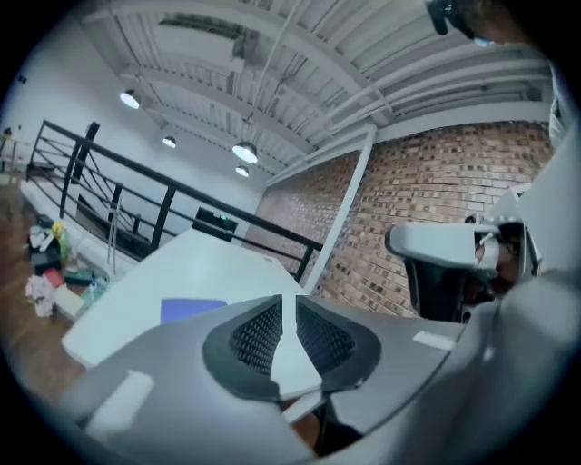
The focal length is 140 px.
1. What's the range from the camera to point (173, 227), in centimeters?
I'd estimate 456.5 cm.
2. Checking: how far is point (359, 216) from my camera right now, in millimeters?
It's roughly 1288 mm from the lens.
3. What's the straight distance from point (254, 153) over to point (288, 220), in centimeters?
Roughly 140.4 cm.
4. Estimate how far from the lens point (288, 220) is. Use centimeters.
About 272.6 cm from the camera.
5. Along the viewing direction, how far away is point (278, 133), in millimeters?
It's roughly 2617 mm from the lens.
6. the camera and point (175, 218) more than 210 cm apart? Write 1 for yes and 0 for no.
1
